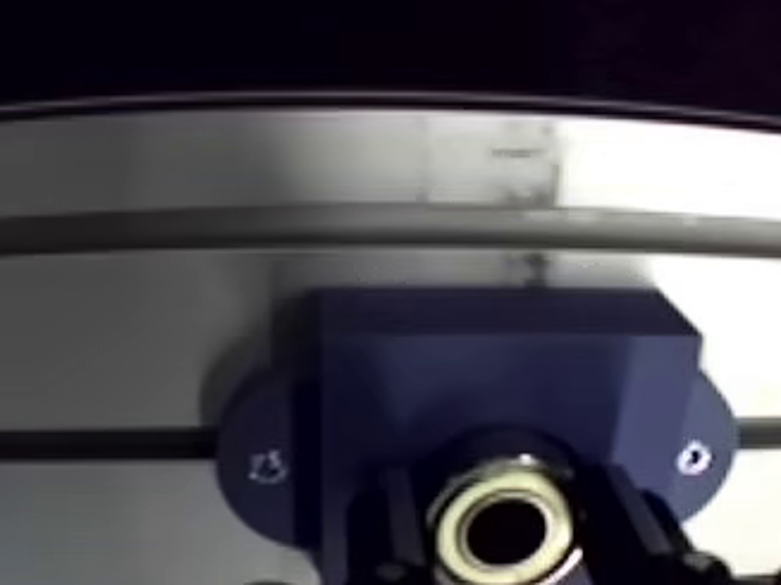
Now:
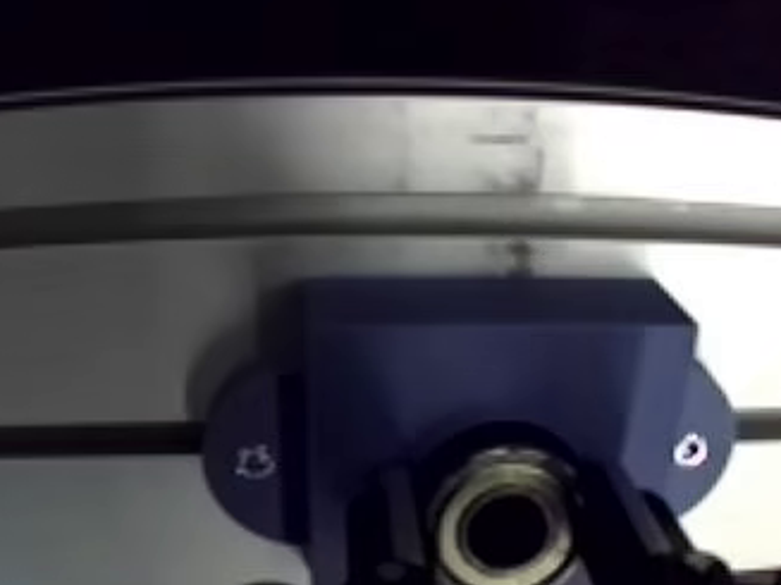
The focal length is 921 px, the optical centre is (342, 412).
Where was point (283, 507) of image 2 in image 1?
[294, 511]
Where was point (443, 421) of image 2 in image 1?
[455, 431]
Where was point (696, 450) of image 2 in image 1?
[698, 457]
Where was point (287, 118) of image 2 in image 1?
[308, 131]
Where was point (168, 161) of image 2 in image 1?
[184, 170]
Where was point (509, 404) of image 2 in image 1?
[521, 415]
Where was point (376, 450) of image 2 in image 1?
[389, 459]
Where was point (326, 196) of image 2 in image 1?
[345, 208]
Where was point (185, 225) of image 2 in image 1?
[199, 234]
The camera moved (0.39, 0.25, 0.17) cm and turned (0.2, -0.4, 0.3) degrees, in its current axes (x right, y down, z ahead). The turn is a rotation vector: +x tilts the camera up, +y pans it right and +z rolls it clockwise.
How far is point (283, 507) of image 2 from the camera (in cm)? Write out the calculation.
Same point in image 1: (294, 511)
Lens distortion: small
Without the rotation = (294, 511) rotated by (-0.2, 0.4, -0.3) degrees = (301, 514)
Disparity in x = 301 - 283 = 18 px
Pixels from centre = 301 - 342 = -41 px
Depth = (focal length * move right - pixels from centre * move ahead) / disparity = (921 * 0.39 - (-41) * 0.17) / 18 = (359.19 - (-6.97)) / 18 = 366.16 / 18 = 20.3 cm
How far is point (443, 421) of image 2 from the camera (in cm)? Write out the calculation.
Same point in image 1: (455, 431)
Lens distortion: small
Without the rotation = (455, 431) rotated by (-0.2, 0.4, -0.3) degrees = (462, 434)
Disparity in x = 462 - 443 = 19 px
Pixels from centre = 462 - 342 = 120 px
Depth = (focal length * move right - pixels from centre * move ahead) / disparity = (921 * 0.39 - 120 * 0.17) / 19 = (359.19 - 20.4) / 19 = 338.79 / 19 = 17.8 cm
